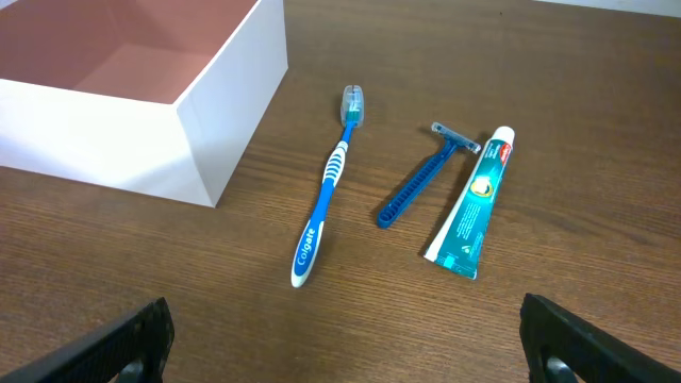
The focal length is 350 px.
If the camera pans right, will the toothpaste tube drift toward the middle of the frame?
yes

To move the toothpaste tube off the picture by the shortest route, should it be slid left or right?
right

